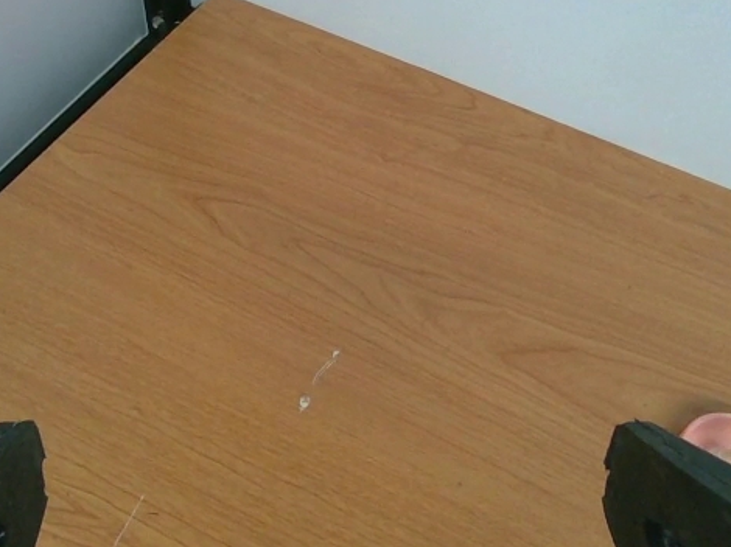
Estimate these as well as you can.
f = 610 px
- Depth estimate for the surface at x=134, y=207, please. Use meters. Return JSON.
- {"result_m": 0.363}
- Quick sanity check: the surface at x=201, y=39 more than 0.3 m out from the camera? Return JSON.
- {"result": true}
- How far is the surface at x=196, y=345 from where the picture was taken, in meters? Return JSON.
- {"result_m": 0.323}
